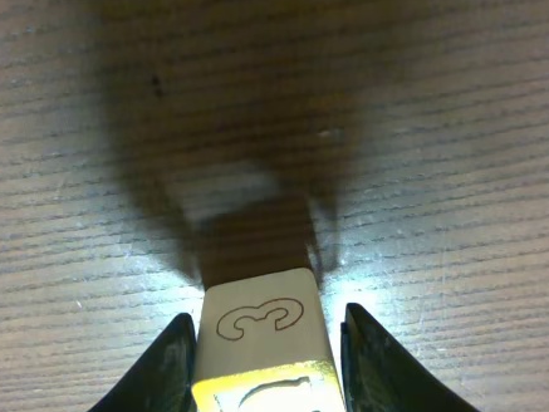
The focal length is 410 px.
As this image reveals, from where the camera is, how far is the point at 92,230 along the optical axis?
9.9 centimetres

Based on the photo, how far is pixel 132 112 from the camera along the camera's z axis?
0.286ft

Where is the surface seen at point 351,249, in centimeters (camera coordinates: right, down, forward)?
(1.9, 1.1, 10.5)

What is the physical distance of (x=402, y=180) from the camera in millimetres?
97

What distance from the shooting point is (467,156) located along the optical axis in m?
0.095

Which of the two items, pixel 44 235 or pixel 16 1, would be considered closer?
pixel 16 1

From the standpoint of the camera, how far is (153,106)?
0.285 ft

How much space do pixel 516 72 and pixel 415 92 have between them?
2.2 cm

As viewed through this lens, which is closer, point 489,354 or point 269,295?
point 269,295

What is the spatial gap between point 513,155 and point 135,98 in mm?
86

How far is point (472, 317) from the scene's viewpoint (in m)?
0.116

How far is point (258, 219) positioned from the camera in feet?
0.328

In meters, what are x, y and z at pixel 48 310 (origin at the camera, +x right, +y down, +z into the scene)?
(-0.062, 0.029, 0.110)

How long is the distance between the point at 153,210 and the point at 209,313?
0.092 feet

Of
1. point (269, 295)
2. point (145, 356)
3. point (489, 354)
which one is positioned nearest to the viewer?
point (145, 356)

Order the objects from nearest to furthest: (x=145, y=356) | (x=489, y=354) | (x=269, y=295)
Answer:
(x=145, y=356) < (x=269, y=295) < (x=489, y=354)

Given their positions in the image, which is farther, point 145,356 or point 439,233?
point 439,233

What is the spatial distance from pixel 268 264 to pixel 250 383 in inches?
1.28

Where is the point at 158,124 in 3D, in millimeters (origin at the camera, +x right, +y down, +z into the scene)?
(-26, -18, 89)

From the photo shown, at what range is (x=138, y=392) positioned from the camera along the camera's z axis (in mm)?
62

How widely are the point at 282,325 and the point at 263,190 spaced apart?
0.031 m

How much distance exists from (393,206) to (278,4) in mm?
53

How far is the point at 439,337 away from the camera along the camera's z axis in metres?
0.119
